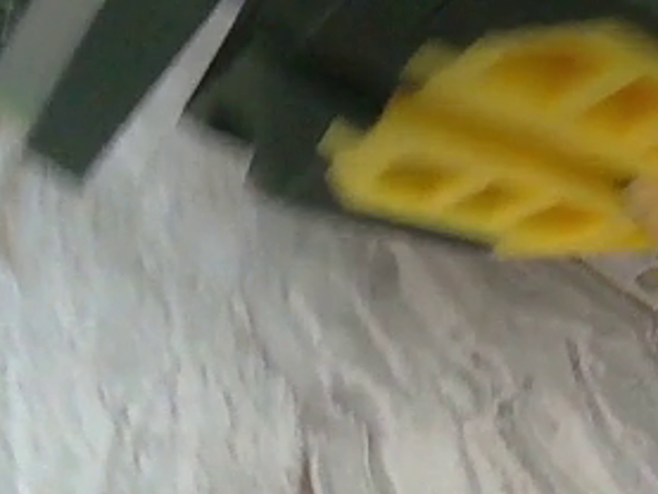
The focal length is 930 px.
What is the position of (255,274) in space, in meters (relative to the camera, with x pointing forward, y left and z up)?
(0.193, 0.015, -0.006)

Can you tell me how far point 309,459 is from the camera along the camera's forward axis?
0.163 metres

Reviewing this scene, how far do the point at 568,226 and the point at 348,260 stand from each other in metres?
0.073

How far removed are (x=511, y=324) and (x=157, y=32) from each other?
0.352ft

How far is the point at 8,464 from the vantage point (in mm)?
166

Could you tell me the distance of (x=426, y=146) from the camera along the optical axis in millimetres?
109

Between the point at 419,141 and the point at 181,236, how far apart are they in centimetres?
10.2

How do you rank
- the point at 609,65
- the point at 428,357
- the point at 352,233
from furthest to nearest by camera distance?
the point at 352,233
the point at 428,357
the point at 609,65

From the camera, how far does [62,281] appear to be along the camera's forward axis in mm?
194

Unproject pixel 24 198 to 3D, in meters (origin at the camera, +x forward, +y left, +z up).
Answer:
(0.210, 0.065, 0.010)

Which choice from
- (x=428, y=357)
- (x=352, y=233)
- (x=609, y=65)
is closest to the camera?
(x=609, y=65)

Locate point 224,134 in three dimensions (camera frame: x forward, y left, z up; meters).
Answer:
(0.115, 0.012, 0.013)

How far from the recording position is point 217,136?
116 millimetres

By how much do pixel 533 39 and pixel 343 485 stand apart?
96mm

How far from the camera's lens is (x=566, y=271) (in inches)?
7.47

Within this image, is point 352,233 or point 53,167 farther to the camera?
point 352,233

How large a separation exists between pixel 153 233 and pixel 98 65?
0.100 m

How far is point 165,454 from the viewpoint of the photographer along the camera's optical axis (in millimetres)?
166

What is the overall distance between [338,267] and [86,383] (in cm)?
5.4

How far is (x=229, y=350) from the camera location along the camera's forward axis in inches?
7.10

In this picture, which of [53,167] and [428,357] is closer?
[53,167]

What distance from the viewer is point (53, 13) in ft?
0.329
